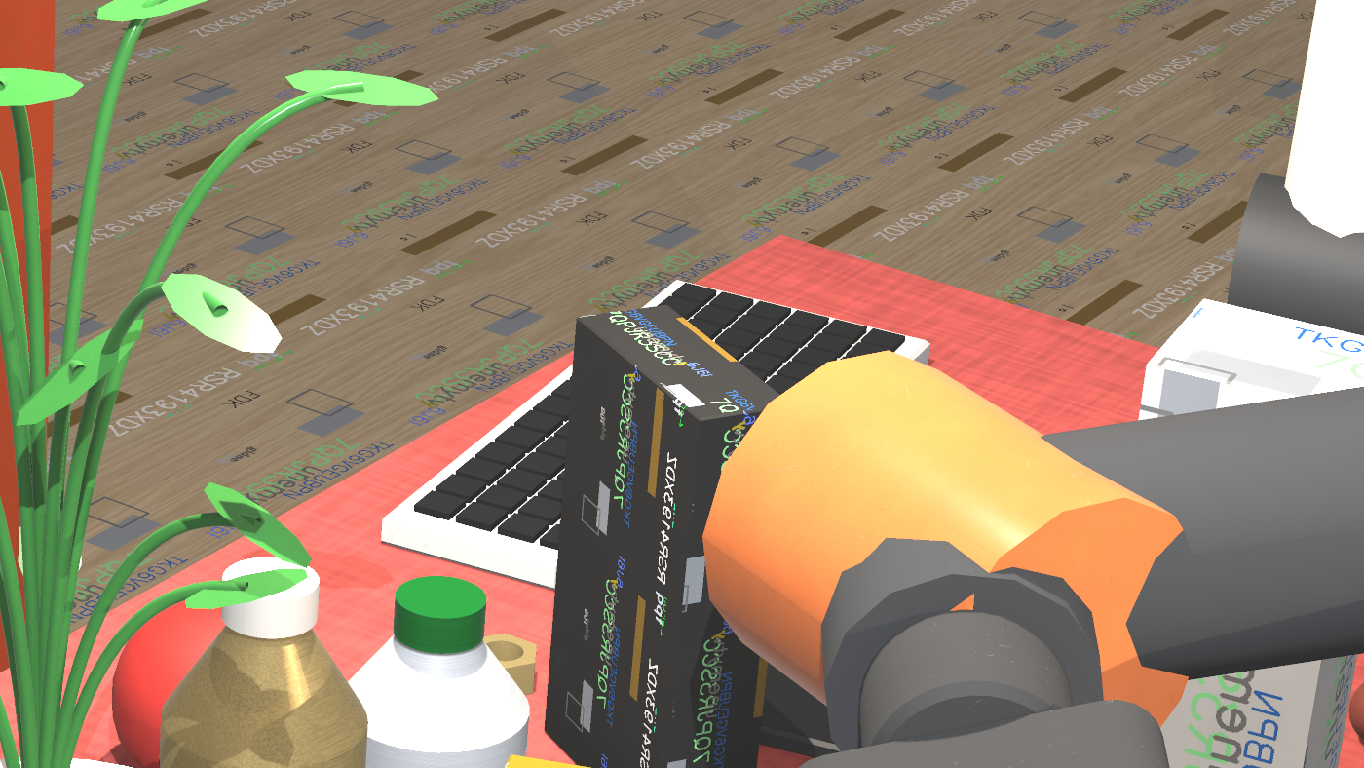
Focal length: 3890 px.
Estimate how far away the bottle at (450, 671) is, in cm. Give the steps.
Actual size ≈ 4.9 cm
Endpoints: (357, 671), (507, 671)
Size in the image = 507 − 357 = 150 px
Depth = focal length × actual size ÷ size in the image = 3890 × 4.9 ÷ 150 = 127.1 cm
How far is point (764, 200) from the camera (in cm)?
394.8
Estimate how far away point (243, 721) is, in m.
1.202
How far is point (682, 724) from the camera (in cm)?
137.5
